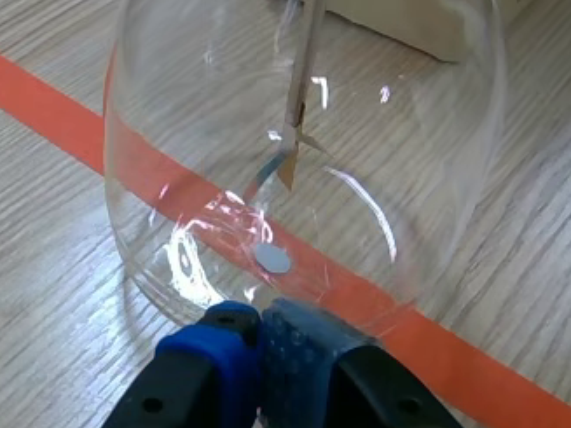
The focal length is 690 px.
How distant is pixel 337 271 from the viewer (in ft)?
0.63

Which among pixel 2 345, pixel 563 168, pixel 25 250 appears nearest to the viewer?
pixel 2 345

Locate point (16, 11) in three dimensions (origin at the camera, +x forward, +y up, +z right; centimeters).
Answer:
(27.6, 8.1, -10.8)

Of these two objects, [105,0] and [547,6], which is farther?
[547,6]

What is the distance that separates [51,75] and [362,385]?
19.8cm

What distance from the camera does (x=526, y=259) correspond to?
21.6 centimetres

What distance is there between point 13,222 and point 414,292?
12.2 cm

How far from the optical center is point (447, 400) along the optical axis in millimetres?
179

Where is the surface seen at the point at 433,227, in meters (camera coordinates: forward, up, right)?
(0.216, -0.005, 0.044)

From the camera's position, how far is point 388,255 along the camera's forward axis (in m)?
0.20

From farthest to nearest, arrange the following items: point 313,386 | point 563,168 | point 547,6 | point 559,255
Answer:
point 547,6 > point 563,168 > point 559,255 > point 313,386

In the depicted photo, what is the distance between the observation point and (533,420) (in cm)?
17.9

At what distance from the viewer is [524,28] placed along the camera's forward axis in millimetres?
298

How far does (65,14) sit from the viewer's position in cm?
27.7

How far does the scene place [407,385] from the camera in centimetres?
9.6

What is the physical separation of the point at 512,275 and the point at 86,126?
0.477 ft

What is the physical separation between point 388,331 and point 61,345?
9.0 cm

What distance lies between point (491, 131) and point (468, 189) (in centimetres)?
3.0

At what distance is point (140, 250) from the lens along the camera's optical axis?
0.645ft

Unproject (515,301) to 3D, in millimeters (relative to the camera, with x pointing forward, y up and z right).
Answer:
(204, -26, 66)

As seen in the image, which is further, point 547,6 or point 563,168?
point 547,6
